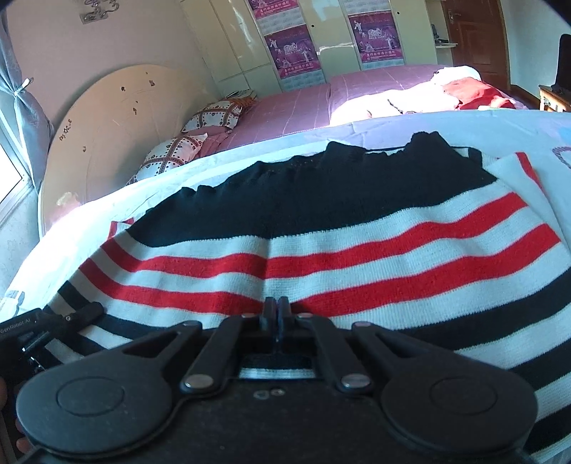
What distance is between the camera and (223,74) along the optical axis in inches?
81.66

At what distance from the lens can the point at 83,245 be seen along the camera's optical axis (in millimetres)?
386

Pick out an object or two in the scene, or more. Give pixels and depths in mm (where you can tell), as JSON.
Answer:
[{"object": "knitted sweater", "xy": [357, 257], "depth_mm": 163}, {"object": "brown door", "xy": [474, 31]}, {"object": "round pale headboard", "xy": [114, 117], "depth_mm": 1089}, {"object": "pink bed", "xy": [292, 110], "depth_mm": 1382}]

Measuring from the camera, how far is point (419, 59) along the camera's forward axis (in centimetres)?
169.2

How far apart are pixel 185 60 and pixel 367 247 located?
2.30 meters

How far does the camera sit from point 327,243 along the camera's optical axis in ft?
0.60

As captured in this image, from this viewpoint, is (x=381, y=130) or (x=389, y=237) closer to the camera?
(x=389, y=237)

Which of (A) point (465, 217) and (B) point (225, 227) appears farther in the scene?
(B) point (225, 227)

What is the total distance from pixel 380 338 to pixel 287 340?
0.03 meters

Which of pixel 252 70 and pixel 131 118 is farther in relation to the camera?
pixel 252 70

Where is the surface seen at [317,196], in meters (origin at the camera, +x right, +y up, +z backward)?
(0.032, 0.042, -0.228)

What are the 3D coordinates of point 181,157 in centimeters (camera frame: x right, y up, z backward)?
(-44.1, 38.7, -109.4)

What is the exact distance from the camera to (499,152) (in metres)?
0.20

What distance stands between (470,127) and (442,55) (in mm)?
2618

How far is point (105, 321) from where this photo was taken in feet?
0.65

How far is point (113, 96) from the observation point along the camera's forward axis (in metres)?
1.06

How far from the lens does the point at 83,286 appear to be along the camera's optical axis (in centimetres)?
22.8

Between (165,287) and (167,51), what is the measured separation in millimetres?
2117
